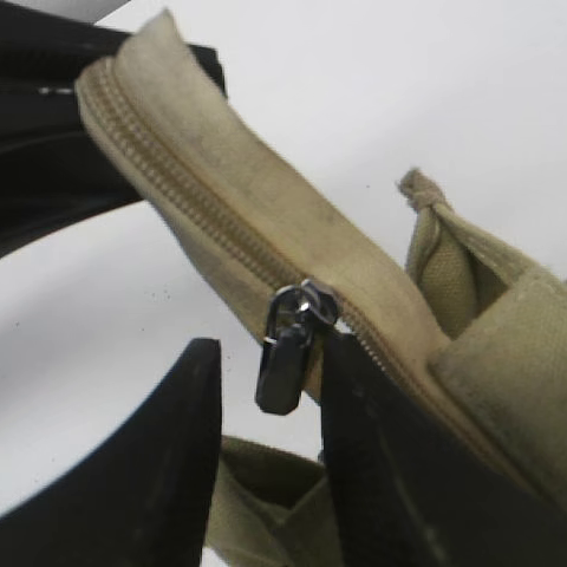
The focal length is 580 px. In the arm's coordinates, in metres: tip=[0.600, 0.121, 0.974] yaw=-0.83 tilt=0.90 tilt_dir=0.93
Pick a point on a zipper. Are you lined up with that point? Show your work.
Zipper: at (195, 213)
Spot straight below the gripper: (273, 383)
Offset right in the image: about -0.007 m
Offset up in the image: about 0.022 m
Image right, in the arm's axes = (cos(yaw), sin(yaw)) = (cos(-0.83), sin(-0.83)) = (0.675, -0.738)
Image up, in the arm's axes = (-sin(yaw), cos(yaw)) = (0.738, 0.675)
Move = offset right * image right + offset up * image up = -0.007 * (0.675, -0.738) + 0.022 * (0.738, 0.675) = (0.012, 0.020) m
New position = tip + move = (0.600, 0.121) + (0.012, 0.020) = (0.612, 0.141) m
Distance to move = sqrt(0.012^2 + 0.020^2) = 0.023 m
Lined up (within 0.02 m)? 0.023 >= 0.02, so no
